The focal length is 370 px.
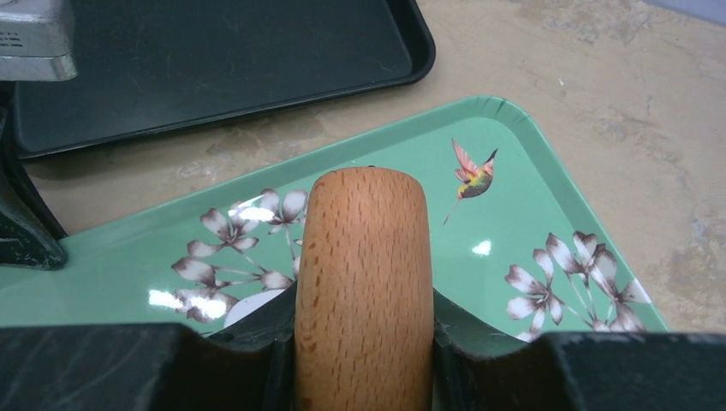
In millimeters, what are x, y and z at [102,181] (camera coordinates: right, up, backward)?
(-194, 21, -266)

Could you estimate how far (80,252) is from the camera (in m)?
0.243

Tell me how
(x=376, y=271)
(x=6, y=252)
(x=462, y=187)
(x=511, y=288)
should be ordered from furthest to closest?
(x=462, y=187) > (x=511, y=288) > (x=6, y=252) > (x=376, y=271)

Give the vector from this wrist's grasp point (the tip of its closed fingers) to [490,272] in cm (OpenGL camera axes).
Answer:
(9.2, -2.0, -12.7)

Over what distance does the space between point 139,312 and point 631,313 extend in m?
0.347

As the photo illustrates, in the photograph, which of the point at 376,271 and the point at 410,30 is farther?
the point at 410,30

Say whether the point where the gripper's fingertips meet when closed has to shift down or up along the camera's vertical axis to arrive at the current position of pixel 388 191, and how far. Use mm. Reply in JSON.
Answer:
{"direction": "up", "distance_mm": 31}

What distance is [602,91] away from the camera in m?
0.351

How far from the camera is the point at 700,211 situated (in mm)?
320

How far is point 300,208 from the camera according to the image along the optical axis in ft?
0.901

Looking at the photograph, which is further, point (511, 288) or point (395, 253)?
point (511, 288)

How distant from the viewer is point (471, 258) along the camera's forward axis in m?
0.277

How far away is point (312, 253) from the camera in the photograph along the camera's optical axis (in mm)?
92

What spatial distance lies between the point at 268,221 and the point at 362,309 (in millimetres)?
199

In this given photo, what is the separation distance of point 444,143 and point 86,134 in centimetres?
27.4

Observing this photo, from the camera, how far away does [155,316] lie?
0.782 ft

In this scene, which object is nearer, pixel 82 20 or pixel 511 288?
pixel 511 288

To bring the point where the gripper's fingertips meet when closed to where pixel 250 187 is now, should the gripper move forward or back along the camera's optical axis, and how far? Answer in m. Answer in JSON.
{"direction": "forward", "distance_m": 0.123}

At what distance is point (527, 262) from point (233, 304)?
0.705 feet

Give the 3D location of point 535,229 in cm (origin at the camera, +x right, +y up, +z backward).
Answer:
(13.0, -1.5, -29.2)

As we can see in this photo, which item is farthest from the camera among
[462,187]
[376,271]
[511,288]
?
[462,187]

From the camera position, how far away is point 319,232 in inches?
3.66

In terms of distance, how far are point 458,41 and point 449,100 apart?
6.9 cm

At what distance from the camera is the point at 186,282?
0.811 ft

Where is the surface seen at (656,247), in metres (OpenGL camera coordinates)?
(0.236, -0.030, -0.303)

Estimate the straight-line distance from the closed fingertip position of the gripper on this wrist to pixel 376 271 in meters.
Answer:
0.063

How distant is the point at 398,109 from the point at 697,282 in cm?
28.1
